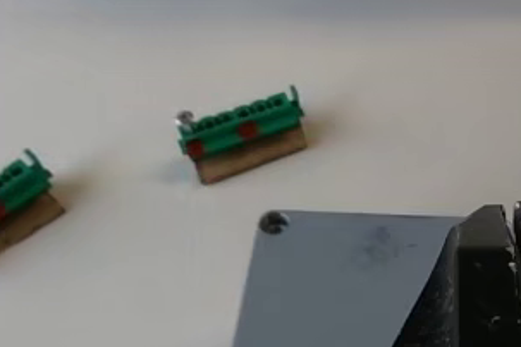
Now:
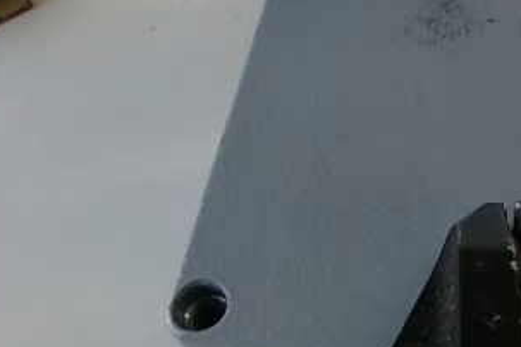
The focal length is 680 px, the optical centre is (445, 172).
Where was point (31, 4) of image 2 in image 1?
[64, 210]
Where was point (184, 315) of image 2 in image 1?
out of view
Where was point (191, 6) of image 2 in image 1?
[193, 204]
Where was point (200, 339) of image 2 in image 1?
out of view
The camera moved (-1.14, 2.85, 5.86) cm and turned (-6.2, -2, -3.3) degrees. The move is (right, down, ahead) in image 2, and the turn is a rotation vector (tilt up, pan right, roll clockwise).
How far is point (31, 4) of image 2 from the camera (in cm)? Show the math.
Same point in image 1: (64, 210)
Lens distortion: too large to triangulate
Estimated depth ≈ 19.8 cm
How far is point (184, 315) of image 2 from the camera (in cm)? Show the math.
Same point in image 1: out of view, so can't triangulate
Estimated depth ≈ 9.5 cm
